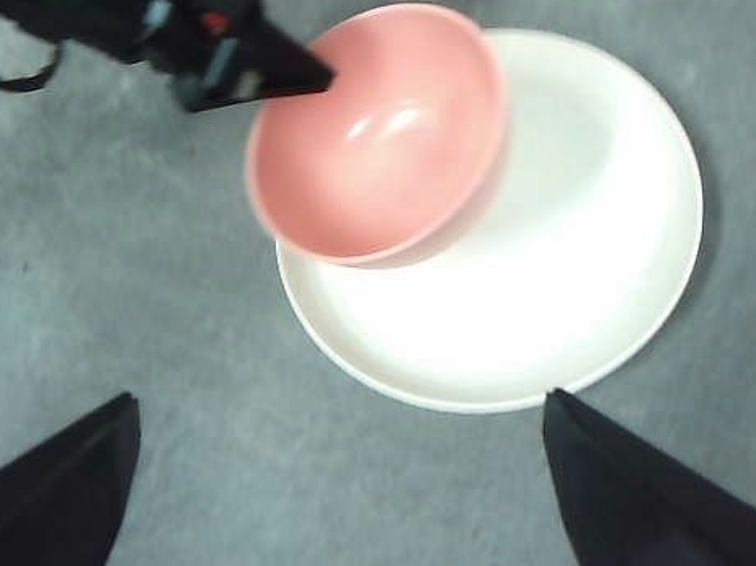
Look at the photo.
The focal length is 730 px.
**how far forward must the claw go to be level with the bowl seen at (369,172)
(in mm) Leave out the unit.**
249

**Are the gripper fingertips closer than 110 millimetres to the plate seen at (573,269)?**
No

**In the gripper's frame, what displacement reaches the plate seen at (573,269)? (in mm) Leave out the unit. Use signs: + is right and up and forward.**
[110, -69, 218]

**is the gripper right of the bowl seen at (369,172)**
No

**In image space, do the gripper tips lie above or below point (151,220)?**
Below

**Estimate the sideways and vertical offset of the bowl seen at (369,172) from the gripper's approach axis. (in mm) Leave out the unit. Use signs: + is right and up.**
[14, -29]

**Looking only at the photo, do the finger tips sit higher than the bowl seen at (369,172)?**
No

